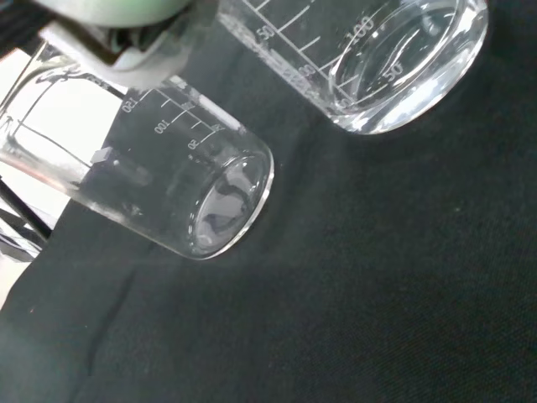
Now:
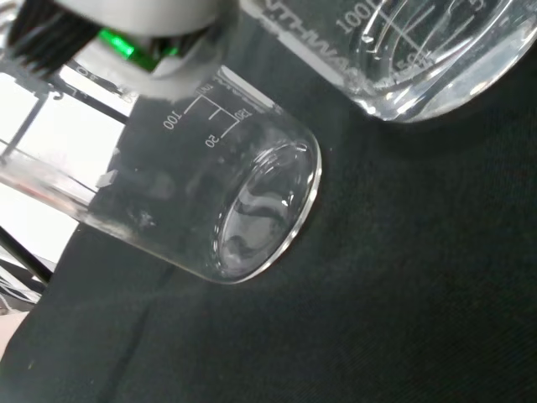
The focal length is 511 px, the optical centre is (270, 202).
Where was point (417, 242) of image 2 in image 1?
[326, 244]
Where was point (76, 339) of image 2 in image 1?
[73, 291]
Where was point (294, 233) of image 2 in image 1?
[249, 225]
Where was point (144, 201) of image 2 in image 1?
[134, 193]
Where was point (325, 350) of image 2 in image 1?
[257, 315]
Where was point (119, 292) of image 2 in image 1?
[111, 255]
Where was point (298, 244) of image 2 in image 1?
[251, 234]
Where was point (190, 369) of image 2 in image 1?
[163, 322]
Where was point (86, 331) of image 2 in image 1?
[81, 284]
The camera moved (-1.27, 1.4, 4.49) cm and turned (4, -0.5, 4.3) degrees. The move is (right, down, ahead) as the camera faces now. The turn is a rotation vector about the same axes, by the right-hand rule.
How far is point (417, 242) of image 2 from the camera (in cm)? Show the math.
Match in image 1: (326, 244)
Lens distortion: small
With the camera's turn undone = (326, 244) rotated by (-4, 0.5, -4.3) degrees = (335, 276)
Disparity in x = 335 − 417 = -82 px
Pixels from centre = 335 − 270 = 65 px
Depth = (focal length × move right − pixels from centre × move ahead) / disparity = (511 × (-1.27) − 65 × 4.49) / (-82) = (-648.97 − 291.85) / (-82) = -940.82 / (-82) = 11.5 cm
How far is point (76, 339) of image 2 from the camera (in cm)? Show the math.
Match in image 1: (73, 291)
Lens distortion: small
With the camera's turn undone = (73, 291) rotated by (-4, 0.5, -4.3) degrees = (84, 343)
Disparity in x = 84 − 76 = 8 px, too small to triangulate
Depth ≈ 27.5 cm
